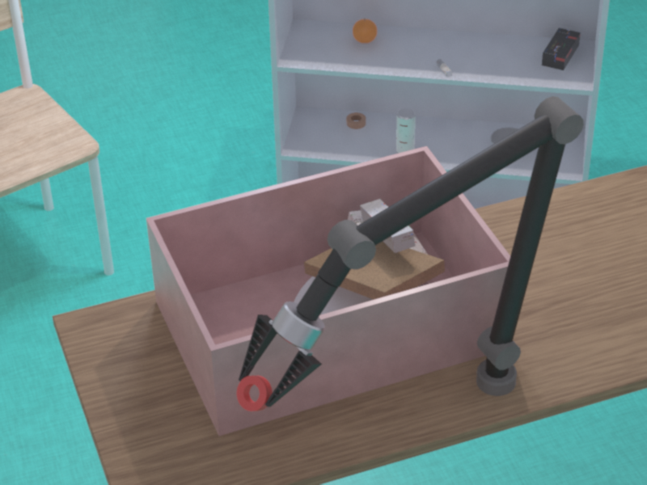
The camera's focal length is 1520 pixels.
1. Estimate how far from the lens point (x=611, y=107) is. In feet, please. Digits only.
16.7
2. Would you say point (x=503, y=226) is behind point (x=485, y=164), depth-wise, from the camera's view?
Yep.
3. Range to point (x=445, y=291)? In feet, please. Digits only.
9.2
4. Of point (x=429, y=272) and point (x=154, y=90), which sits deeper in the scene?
point (x=154, y=90)
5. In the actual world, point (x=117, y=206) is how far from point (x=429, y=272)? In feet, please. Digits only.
6.5
